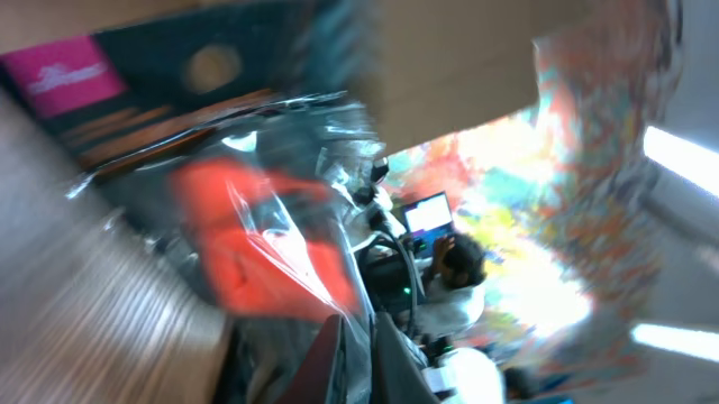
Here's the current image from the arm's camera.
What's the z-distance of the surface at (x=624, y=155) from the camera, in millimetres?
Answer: 2360
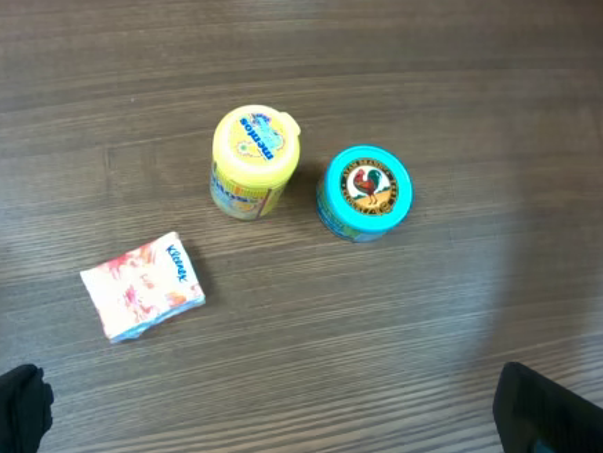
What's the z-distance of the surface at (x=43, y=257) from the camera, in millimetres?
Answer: 320
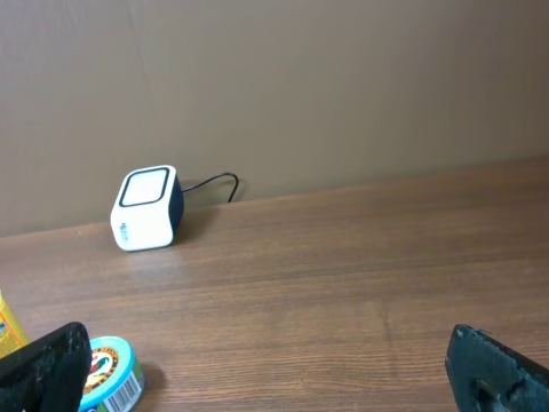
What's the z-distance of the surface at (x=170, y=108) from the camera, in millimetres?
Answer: 590
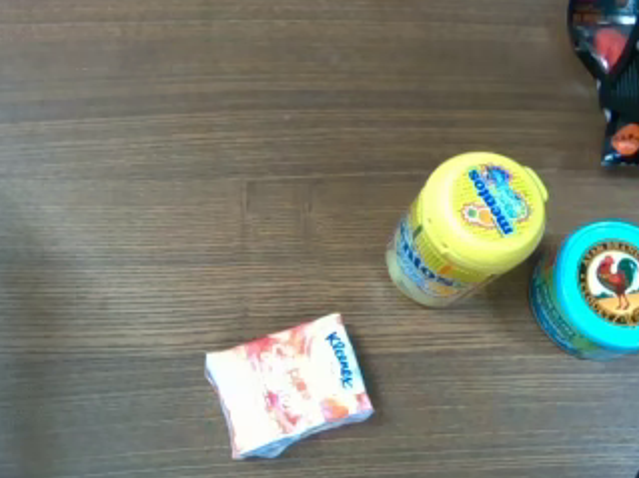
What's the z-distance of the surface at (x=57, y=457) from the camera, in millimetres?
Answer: 314
